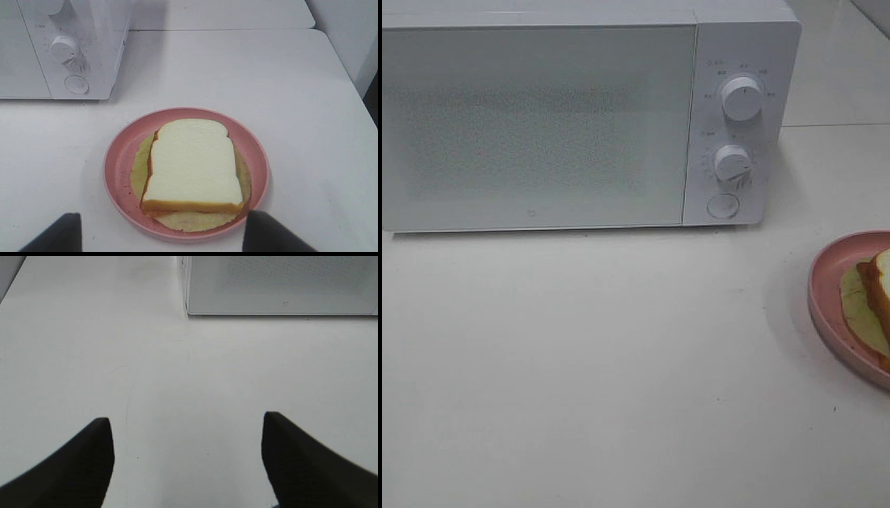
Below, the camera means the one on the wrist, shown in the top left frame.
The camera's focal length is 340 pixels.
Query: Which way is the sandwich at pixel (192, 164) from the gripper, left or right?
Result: right
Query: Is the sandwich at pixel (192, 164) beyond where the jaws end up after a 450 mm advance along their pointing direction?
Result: no
